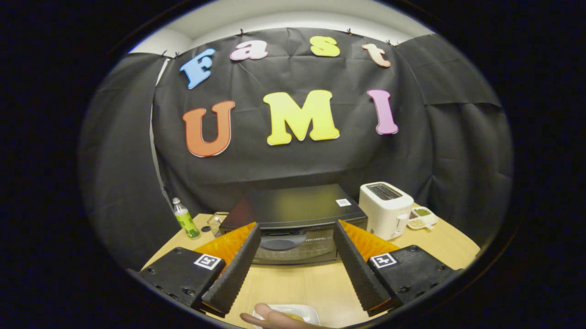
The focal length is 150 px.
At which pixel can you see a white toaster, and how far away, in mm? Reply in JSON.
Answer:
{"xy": [384, 207], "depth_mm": 329}

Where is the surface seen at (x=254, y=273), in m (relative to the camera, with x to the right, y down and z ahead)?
(-0.118, 0.336, 0.284)

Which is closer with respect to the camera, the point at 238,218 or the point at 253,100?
the point at 238,218

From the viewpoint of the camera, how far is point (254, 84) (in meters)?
0.632

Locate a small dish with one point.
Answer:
(423, 218)

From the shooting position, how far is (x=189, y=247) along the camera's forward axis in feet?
1.128

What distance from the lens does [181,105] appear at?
0.575 metres

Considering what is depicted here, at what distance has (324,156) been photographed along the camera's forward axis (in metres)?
0.676

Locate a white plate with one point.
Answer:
[300, 313]

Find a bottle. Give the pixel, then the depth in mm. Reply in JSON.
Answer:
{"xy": [186, 219], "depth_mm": 384}

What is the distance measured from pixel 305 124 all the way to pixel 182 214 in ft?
2.246

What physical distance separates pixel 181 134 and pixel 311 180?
74.6 cm

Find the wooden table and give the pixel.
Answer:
(297, 286)

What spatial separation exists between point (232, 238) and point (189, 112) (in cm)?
83.6

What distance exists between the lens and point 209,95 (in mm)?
605

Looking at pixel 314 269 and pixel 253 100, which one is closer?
pixel 314 269

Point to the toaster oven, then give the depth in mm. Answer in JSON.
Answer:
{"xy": [295, 219], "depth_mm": 295}

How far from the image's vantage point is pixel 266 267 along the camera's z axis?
31.1 centimetres

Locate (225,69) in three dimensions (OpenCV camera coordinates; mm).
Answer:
(-417, -648, 587)

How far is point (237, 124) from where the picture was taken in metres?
0.643

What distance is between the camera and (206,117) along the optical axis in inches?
24.26

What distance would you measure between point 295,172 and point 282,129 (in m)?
0.240

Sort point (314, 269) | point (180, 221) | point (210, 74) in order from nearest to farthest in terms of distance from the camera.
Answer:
point (314, 269)
point (180, 221)
point (210, 74)
